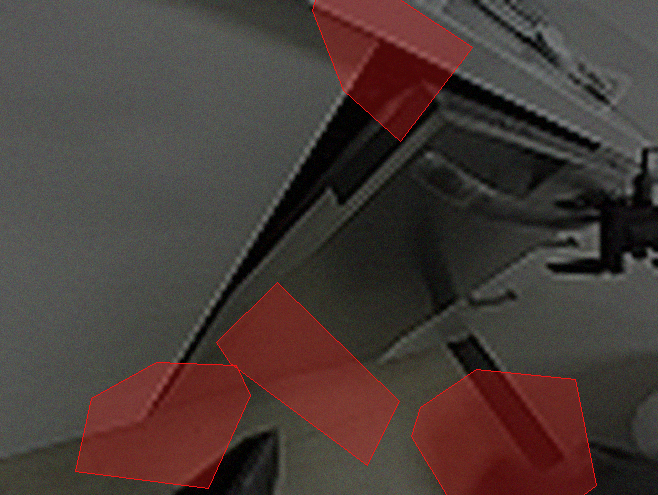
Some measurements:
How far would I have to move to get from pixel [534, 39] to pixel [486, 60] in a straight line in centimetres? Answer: 83.3 centimetres
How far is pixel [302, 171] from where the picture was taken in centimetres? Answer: 51.9 centimetres
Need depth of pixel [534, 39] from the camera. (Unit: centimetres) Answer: 113.1 centimetres
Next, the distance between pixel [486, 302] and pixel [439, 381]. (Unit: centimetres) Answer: 34.1 centimetres
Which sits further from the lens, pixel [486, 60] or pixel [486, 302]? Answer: Pixel [486, 302]
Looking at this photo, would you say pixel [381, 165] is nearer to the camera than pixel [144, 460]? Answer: Yes
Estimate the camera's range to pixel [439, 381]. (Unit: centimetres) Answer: 152.4 centimetres
